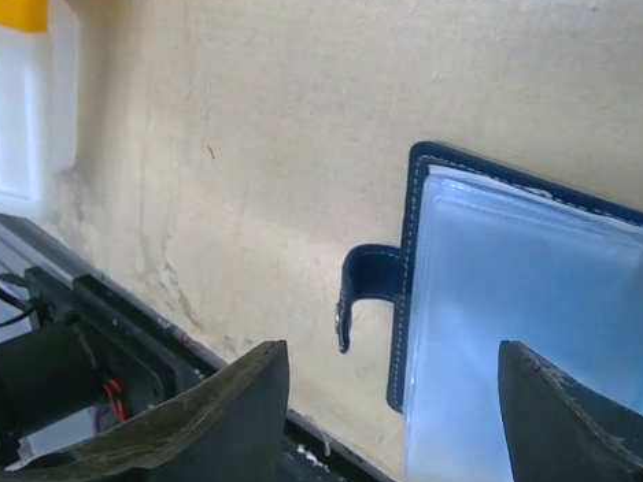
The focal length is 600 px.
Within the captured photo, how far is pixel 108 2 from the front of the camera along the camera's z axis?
0.29 meters

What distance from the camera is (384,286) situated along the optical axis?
0.20 metres

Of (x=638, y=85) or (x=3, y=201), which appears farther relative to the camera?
(x=3, y=201)

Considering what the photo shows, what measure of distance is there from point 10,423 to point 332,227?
0.27m

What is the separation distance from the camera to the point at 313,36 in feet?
0.66

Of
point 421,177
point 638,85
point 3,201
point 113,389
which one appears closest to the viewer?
point 638,85

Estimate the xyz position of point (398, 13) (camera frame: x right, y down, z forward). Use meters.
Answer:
(0.023, -0.066, 0.172)

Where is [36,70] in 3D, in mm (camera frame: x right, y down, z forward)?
(-125, -76, 283)

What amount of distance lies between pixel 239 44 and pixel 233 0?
1.5 cm

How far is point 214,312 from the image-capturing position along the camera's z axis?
1.020 feet

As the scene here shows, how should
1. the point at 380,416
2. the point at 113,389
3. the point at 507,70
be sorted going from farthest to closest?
the point at 113,389, the point at 380,416, the point at 507,70

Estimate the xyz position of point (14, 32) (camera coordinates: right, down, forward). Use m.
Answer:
(-0.127, -0.088, 0.269)

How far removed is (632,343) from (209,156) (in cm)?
19.1

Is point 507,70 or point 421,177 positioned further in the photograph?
point 421,177

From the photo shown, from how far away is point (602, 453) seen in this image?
72 millimetres

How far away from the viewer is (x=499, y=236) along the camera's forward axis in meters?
0.16

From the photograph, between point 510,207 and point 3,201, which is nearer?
point 510,207

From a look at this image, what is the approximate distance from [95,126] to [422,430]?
24.8cm

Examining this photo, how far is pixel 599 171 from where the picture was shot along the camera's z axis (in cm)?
14.0

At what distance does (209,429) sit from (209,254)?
212mm

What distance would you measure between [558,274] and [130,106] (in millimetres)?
234

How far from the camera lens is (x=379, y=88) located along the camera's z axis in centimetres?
18.6

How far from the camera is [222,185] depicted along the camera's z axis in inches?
10.55
